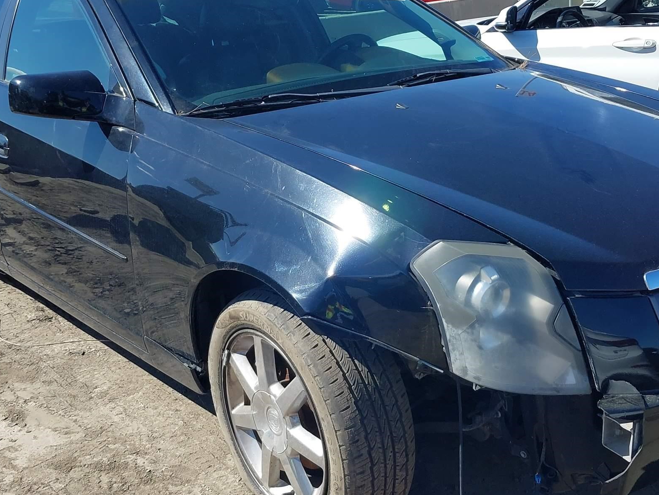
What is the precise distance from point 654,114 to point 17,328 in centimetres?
299

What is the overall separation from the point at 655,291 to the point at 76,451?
206cm

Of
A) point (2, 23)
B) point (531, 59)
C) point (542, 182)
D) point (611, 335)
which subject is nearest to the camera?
point (611, 335)

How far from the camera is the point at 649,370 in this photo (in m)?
2.01

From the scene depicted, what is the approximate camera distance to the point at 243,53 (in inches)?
124

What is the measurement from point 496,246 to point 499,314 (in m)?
0.17

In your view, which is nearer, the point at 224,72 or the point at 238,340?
the point at 238,340

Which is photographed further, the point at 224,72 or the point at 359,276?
the point at 224,72

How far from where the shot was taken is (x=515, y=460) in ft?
9.23

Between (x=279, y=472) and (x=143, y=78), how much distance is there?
1.37 meters

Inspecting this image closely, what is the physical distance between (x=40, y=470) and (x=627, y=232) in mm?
2081

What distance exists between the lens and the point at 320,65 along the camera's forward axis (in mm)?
3237

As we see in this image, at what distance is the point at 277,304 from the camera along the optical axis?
7.81 feet

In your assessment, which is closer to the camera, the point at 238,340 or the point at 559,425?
the point at 559,425

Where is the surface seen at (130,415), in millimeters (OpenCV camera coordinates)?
(-755, 633, 3310)

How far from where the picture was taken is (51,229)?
3327 millimetres

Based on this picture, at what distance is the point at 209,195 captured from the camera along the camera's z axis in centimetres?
255

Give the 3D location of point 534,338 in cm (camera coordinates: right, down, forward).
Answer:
(48, 21, 201)

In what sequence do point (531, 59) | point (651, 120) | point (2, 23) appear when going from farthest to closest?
point (531, 59) > point (2, 23) > point (651, 120)

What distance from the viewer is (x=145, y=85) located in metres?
2.89

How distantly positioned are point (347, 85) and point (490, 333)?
1382mm

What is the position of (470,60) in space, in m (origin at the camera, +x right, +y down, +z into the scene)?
(0.60, -0.79, 3.60)

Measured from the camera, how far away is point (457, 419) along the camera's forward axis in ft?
7.70
